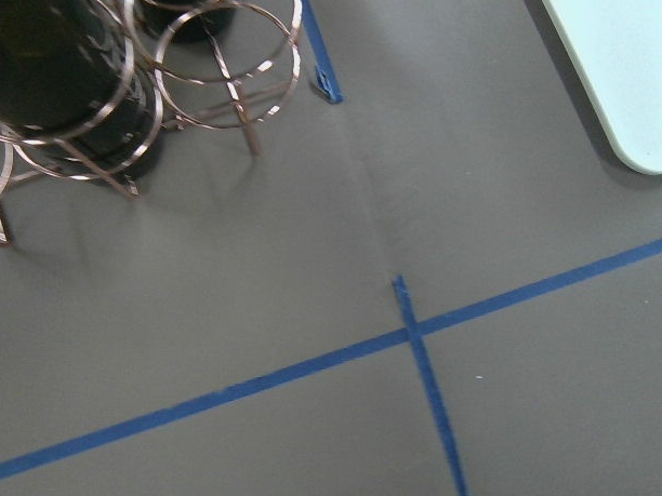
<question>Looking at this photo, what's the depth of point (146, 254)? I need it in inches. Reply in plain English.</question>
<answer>The distance from the camera to point (146, 254) comes out to 13.5 inches.</answer>
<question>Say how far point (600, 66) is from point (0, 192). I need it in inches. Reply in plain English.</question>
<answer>The vector from point (600, 66) to point (0, 192) has a length of 17.9 inches.</answer>
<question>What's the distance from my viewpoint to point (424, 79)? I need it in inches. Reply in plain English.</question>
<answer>From the viewpoint of this photo, point (424, 79) is 15.1 inches away.</answer>
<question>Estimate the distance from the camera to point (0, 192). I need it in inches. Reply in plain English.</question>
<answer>The camera is separated from point (0, 192) by 13.4 inches.</answer>
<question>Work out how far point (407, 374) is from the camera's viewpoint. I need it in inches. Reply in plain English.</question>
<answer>The scene depth at point (407, 374) is 13.6 inches.</answer>
